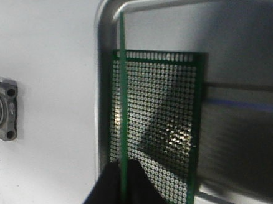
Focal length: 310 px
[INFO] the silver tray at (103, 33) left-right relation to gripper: left
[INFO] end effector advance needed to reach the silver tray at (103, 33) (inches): 3
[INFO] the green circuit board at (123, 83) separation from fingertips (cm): 4
